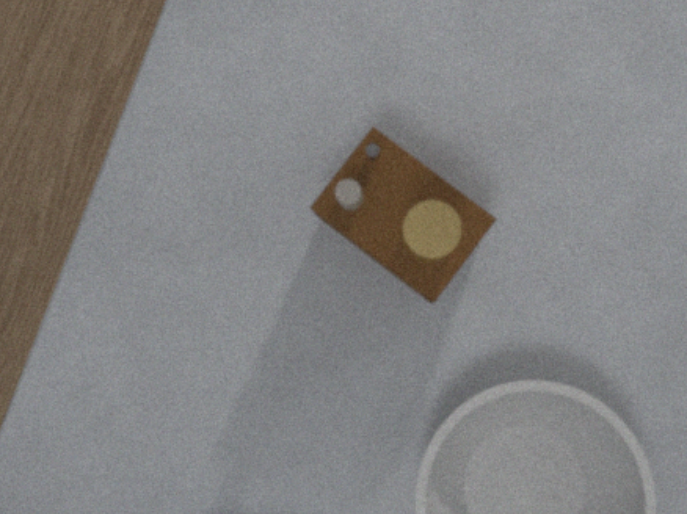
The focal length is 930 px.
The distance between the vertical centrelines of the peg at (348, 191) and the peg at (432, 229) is 38 mm.
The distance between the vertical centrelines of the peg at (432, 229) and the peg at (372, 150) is 43 mm.
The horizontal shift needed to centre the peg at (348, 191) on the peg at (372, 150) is 21 mm.
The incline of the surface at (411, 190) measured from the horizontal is 0 deg.
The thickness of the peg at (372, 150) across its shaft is 6 mm.
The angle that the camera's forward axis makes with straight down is 4 deg.
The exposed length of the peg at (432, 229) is 41 mm.
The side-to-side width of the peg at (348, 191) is 11 mm.
